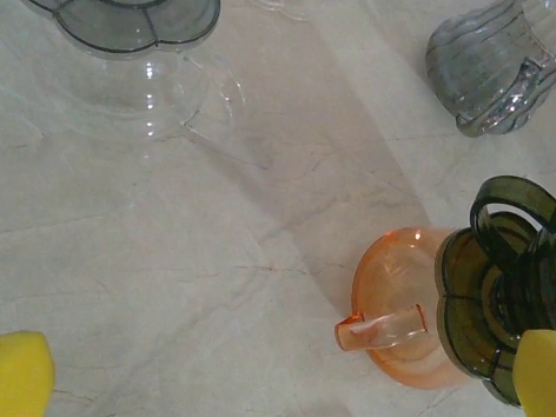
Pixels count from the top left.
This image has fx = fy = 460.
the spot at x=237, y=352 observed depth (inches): 11
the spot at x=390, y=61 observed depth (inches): 15
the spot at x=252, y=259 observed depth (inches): 12
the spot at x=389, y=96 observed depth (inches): 14
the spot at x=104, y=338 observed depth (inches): 10
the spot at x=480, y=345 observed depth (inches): 9
